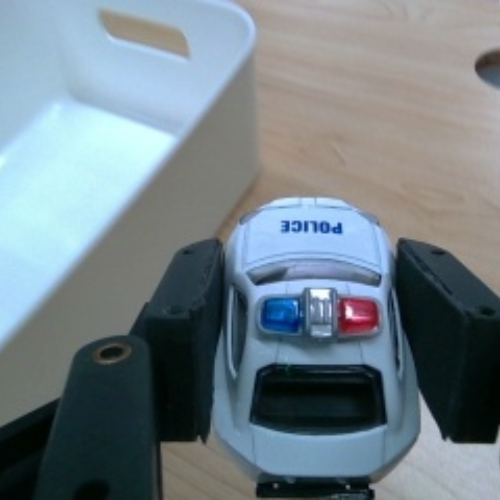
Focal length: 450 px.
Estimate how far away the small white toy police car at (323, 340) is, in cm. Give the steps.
Actual size ≈ 3.5 cm
Edges: (221, 340), (405, 340)
Size in the image = 405 - 221 = 184 px
Distance = focal length · actual size / size in the image = 450 · 3.5 / 184 = 8.6 cm
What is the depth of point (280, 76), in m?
0.342
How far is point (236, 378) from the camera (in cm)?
8.2
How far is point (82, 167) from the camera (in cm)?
30.4
